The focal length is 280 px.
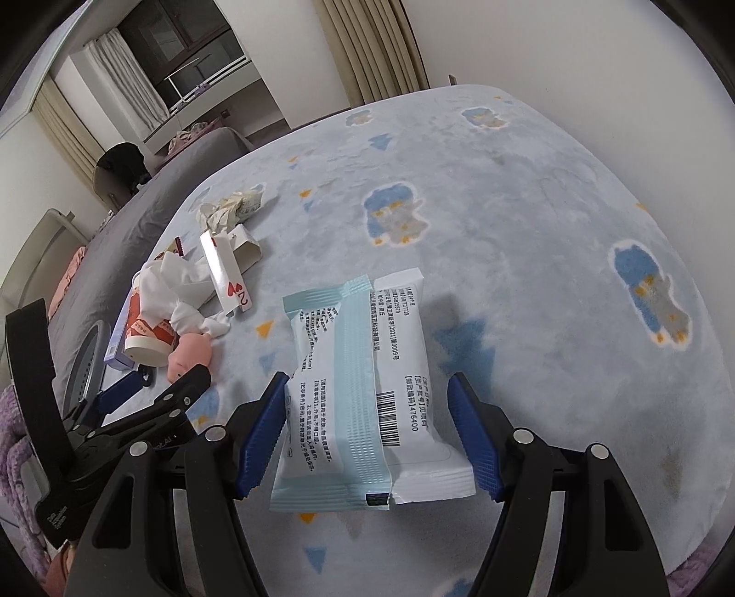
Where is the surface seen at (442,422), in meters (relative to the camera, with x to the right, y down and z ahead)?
(0.036, 0.054, 0.130)

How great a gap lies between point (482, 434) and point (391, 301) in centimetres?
6.9

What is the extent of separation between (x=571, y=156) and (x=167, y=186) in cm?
106.2

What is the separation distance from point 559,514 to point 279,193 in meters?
0.400

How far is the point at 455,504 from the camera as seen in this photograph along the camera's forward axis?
107mm

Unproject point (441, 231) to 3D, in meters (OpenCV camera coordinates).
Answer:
(0.054, -0.061, 0.199)

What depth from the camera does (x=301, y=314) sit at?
0.135 m

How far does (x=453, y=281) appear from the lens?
17.4cm

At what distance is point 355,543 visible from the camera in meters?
0.110

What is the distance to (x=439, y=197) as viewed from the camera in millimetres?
221

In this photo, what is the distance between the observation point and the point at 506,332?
14.5cm

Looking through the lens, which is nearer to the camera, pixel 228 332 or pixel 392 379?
pixel 392 379

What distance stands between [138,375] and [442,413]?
256 mm

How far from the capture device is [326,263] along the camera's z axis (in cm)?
22.0

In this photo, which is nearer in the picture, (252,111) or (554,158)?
(554,158)

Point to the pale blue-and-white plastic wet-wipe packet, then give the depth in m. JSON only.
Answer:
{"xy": [367, 391], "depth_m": 0.097}

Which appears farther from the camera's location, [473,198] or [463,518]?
[473,198]

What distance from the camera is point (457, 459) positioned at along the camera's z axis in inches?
3.30
